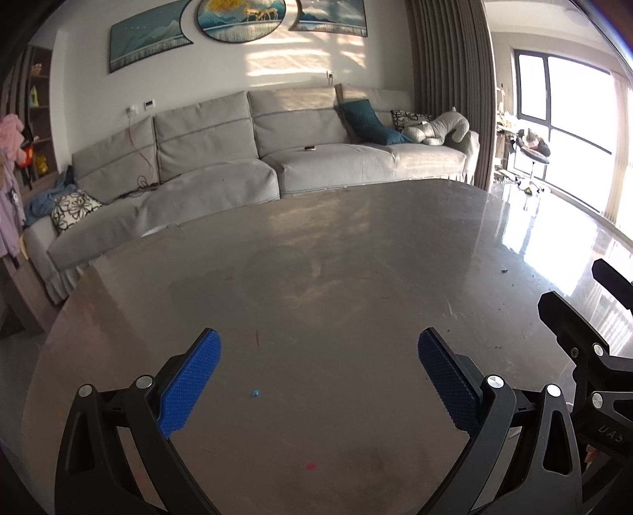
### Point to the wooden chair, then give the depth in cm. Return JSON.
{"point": null, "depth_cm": null}

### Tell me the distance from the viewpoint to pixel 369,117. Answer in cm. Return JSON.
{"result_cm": 161.0}

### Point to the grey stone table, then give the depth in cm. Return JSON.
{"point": [317, 277], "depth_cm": 34.6}

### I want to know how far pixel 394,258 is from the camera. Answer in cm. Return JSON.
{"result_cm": 37.2}

